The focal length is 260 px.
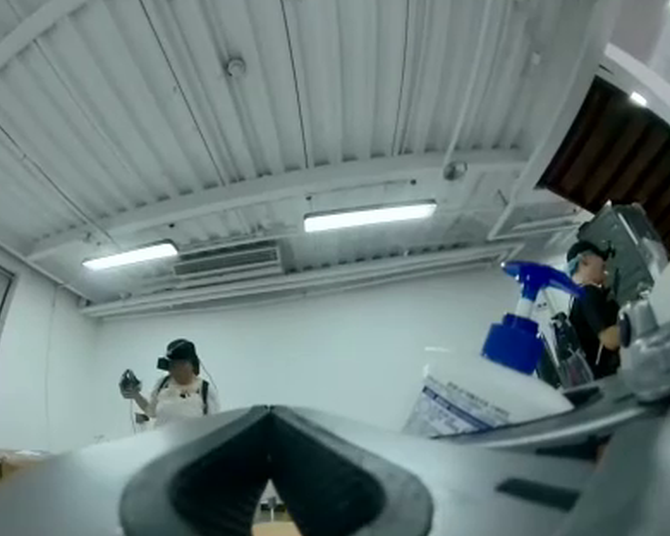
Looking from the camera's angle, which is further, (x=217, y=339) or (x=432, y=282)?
(x=432, y=282)

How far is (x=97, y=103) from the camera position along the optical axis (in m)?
1.087

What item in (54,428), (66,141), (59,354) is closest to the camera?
(66,141)

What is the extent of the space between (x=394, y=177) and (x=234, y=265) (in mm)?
1850

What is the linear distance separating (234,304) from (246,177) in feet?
6.047

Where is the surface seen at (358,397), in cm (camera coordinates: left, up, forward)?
(-30.1, -143.6, 274.1)

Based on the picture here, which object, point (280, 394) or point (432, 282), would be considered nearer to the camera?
point (280, 394)

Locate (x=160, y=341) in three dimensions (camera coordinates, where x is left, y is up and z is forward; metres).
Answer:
(2.340, -1.011, 2.917)

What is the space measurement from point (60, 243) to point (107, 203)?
2.624 feet

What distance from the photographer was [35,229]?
1634mm

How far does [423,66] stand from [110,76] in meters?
2.025

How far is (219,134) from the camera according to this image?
1.629 metres

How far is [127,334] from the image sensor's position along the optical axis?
2912 mm

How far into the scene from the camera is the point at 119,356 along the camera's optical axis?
2735 mm

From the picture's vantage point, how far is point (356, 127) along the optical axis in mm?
1881

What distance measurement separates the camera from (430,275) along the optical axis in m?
3.527

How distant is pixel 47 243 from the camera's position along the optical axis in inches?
68.83

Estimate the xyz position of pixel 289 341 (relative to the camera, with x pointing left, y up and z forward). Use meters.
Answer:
(0.533, -0.893, 3.037)

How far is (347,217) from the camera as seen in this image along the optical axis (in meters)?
2.181

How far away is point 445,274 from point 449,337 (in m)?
0.873

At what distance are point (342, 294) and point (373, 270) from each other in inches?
22.20

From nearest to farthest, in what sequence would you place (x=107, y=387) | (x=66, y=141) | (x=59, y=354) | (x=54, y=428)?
(x=66, y=141)
(x=54, y=428)
(x=59, y=354)
(x=107, y=387)
